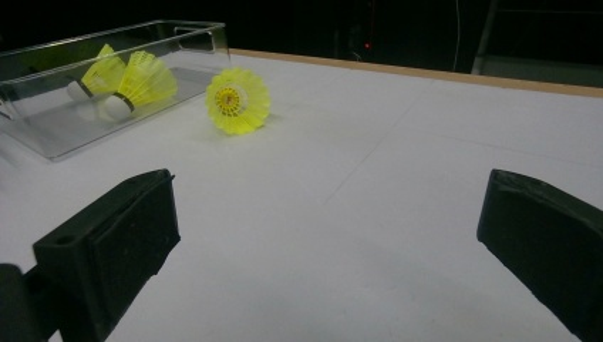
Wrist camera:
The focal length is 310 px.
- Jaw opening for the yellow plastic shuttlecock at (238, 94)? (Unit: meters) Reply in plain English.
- In reality, the yellow plastic shuttlecock at (238, 94) is 0.061 meters wide.
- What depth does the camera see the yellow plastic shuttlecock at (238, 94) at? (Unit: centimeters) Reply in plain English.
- The yellow plastic shuttlecock at (238, 94) appears at a camera distance of 31.4 centimeters.
